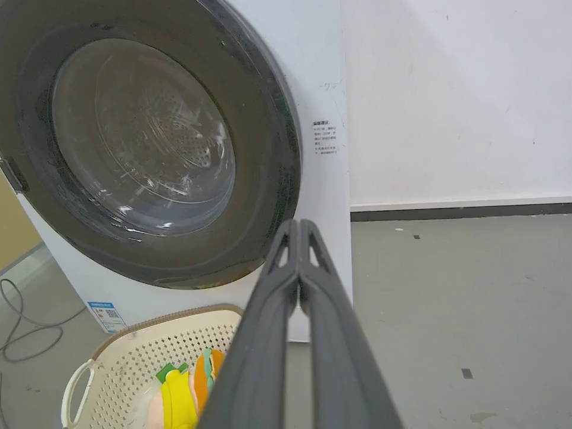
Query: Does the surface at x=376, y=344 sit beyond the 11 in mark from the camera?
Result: Yes.
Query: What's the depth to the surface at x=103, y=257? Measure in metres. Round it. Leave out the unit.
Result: 0.53
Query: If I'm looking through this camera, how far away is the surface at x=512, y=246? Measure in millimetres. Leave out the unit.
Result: 821
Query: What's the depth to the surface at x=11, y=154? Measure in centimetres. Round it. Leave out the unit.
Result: 45
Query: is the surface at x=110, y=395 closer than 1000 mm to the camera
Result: Yes.
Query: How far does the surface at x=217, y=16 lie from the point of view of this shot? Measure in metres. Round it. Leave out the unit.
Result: 0.30
